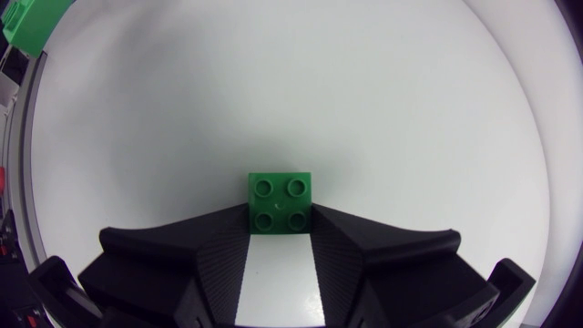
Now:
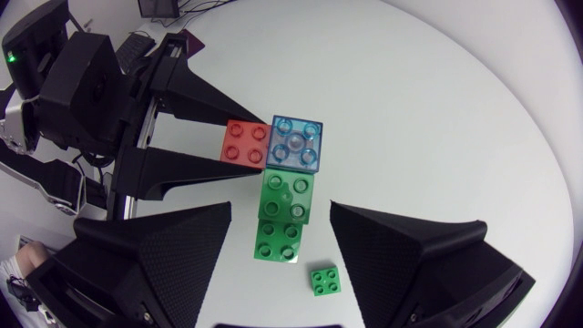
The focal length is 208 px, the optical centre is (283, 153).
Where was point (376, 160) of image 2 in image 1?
[379, 39]
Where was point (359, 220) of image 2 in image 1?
on the gripper
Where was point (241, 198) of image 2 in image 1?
[163, 45]
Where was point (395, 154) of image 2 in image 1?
[404, 44]
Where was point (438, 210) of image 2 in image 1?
[457, 137]
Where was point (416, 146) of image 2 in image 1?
[429, 50]
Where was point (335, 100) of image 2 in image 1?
out of view
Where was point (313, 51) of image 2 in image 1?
out of view
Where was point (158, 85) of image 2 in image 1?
moved
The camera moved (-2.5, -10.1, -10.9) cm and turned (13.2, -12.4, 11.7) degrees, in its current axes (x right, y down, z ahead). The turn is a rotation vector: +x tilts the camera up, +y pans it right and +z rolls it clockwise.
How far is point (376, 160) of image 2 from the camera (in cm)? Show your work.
Match in image 1: (379, 39)
Lens distortion: too large to triangulate
Depth ≈ 27.0 cm
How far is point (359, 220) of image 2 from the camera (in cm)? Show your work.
Match in image 1: it moves with the camera, so can't triangulate
Depth ≈ 8.6 cm
